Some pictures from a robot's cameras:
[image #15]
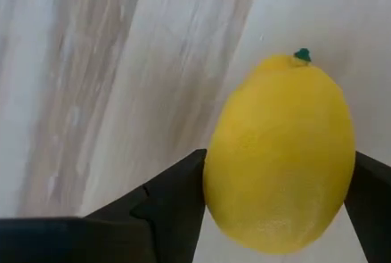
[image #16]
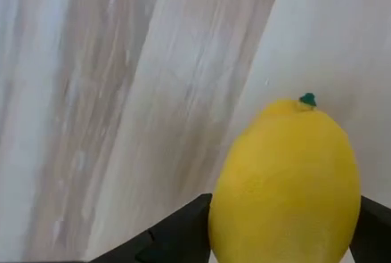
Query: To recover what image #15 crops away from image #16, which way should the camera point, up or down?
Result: up
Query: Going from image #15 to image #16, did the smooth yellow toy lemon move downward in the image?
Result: yes
